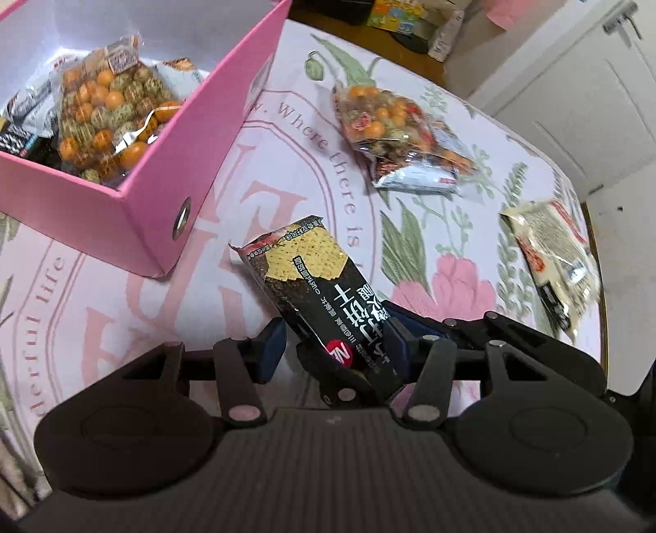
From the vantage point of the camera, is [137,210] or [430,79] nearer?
[137,210]

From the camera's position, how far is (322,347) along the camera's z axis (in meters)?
0.146

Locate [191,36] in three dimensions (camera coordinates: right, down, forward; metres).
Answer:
(-0.127, -0.197, 0.203)

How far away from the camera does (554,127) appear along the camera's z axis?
1.027 m

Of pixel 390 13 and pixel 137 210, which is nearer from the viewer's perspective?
pixel 137 210

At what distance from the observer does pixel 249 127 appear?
0.234 metres

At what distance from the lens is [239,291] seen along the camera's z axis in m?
0.189

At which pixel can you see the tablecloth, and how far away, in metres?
(286, 135), 0.244 metres

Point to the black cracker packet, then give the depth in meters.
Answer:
(317, 282), 0.157 meters

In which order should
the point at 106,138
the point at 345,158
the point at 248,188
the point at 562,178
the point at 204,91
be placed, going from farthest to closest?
the point at 562,178
the point at 345,158
the point at 248,188
the point at 106,138
the point at 204,91

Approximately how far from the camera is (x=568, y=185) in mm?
469

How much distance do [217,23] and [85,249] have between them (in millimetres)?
205

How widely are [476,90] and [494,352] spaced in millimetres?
1314

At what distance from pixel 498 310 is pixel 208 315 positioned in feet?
0.837

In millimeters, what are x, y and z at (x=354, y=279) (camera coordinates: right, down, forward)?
(11, 13, 165)

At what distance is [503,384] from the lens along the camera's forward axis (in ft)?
0.214

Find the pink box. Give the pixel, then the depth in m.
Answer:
(163,197), 0.118 m

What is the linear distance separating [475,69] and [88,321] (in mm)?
1479

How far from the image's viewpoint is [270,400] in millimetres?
170

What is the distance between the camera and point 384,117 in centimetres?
23.6
